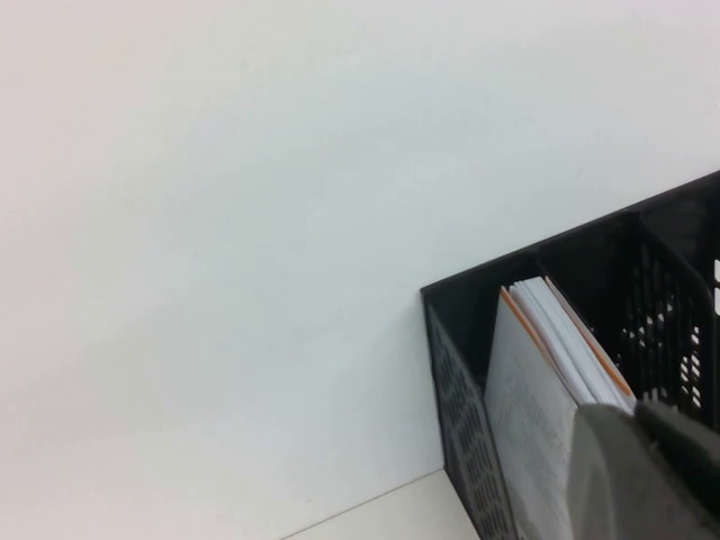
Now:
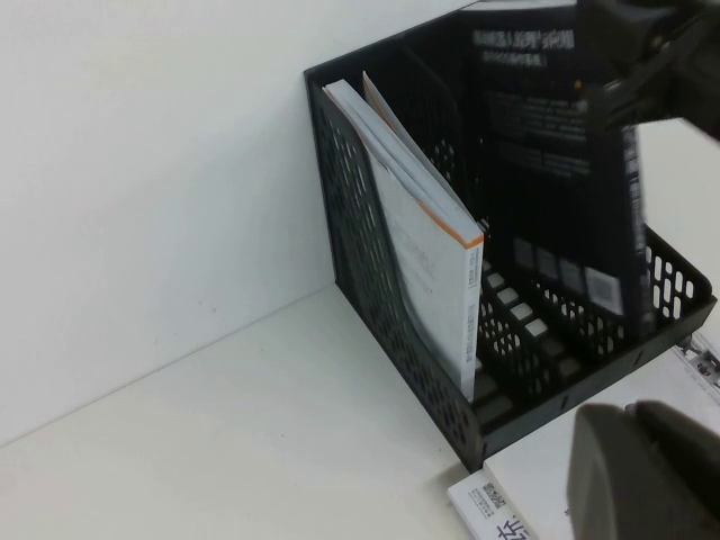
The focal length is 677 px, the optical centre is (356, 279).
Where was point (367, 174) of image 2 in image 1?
[487, 422]
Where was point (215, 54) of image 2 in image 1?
[328, 278]
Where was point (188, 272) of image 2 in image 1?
[284, 468]
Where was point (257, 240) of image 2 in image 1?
[359, 435]
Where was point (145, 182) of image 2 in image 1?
[246, 394]
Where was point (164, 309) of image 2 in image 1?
[257, 503]
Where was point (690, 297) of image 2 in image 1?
out of view
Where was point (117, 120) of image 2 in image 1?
[222, 344]
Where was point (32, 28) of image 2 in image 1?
[140, 273]
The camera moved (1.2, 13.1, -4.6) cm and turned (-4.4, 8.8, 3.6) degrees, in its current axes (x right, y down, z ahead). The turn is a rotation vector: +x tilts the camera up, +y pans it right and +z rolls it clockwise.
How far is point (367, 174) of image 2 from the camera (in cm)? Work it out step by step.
In image 1: (487, 422)
Lens distortion: small
Corrected for the turn = (487, 422) rotated by (4.4, -8.8, -3.6) degrees = (387, 361)
Shift in y = 361 - 174 = 187 px
Pixels from centre = 361 - 279 = 82 px
Depth = (focal length * move down - pixels from centre * move ahead) / shift = (677 * 13.1 - 82 * (-4.6)) / 187 = (8868.7 - (-377.2)) / 187 = 9245.9 / 187 = 49.4 cm
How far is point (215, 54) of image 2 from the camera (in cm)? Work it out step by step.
In image 1: (328, 278)
Lens distortion: small
Corrected for the turn = (328, 278) rotated by (4.4, -8.8, -3.6) degrees = (220, 230)
Shift in y = 230 - 54 = 176 px
Pixels from centre = 230 - 279 = -49 px
Depth = (focal length * move down - pixels from centre * move ahead) / shift = (677 * 13.1 - (-49) * (-4.6)) / 176 = (8868.7 - 225.4) / 176 = 8643.3 / 176 = 49.1 cm
